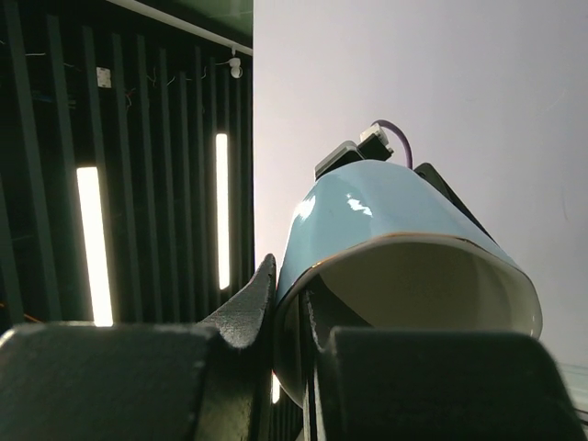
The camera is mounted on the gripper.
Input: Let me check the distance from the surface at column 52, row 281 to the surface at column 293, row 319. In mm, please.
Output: About 1967 mm apart.
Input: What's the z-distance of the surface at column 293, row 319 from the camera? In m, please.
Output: That's 0.111 m.
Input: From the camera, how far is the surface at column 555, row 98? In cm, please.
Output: It's roughly 65.1 cm from the lens.
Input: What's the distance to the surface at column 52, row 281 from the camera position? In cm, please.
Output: 168.7 cm from the camera.
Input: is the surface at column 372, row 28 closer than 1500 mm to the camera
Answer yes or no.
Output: Yes.
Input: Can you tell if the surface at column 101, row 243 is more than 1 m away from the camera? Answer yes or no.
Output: Yes.
